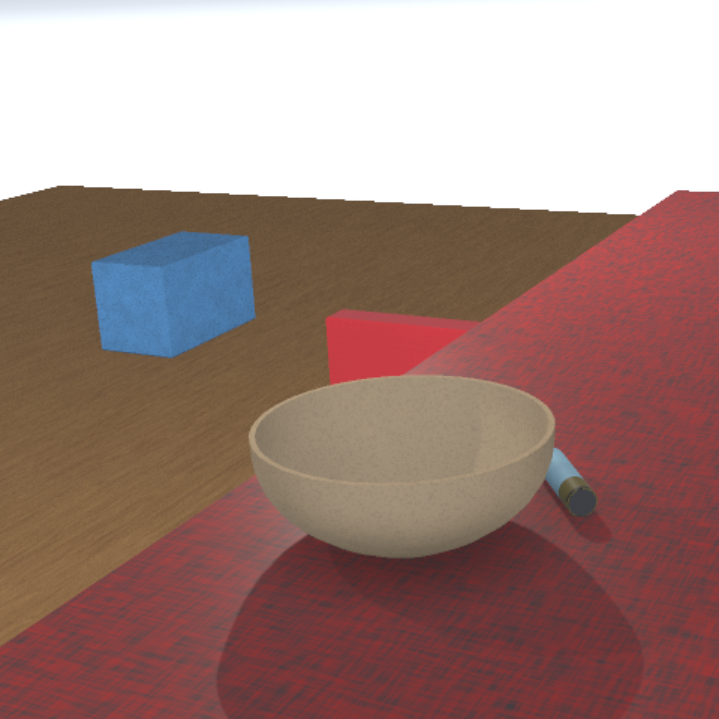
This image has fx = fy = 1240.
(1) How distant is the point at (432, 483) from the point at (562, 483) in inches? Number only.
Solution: 5.4
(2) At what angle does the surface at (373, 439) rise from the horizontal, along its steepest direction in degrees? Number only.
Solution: 53
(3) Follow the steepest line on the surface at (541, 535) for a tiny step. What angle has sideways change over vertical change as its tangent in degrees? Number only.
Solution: 90
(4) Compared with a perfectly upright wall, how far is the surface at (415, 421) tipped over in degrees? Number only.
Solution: 26
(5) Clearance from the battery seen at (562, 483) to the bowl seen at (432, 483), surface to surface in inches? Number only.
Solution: 0.9
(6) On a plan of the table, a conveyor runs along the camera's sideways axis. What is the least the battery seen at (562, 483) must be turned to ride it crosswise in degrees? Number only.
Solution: 7
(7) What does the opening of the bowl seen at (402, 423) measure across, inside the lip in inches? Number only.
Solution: 6.4
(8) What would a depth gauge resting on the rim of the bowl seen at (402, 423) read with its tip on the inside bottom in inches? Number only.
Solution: 2.3
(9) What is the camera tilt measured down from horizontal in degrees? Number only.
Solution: 18
